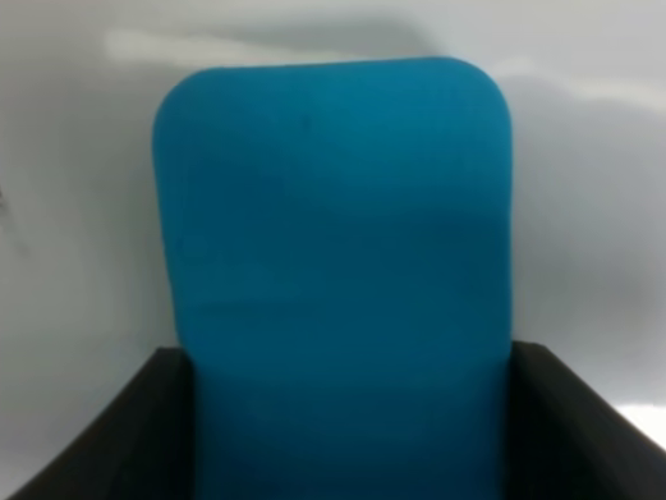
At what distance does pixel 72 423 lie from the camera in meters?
0.14

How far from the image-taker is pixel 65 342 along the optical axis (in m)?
0.14

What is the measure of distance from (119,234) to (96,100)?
0.02 metres

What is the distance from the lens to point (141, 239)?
0.458ft

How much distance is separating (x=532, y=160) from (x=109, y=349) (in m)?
0.08

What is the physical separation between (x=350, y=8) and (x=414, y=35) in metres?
0.01

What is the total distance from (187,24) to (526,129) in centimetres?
6.2

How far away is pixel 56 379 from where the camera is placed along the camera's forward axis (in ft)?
0.47

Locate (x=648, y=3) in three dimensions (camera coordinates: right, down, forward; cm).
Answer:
(5.4, -4.2, 13.5)

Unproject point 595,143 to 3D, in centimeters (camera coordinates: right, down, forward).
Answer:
(4.6, -1.9, 13.8)

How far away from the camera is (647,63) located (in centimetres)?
13.6

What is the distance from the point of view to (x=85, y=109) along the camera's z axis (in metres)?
0.14

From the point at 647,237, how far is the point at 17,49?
116 mm

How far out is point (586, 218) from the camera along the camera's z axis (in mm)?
139

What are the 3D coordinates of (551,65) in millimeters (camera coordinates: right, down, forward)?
(38, -32, 136)

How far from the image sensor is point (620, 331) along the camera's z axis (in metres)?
0.14

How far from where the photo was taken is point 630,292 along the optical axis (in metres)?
0.14

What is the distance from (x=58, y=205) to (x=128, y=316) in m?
0.02
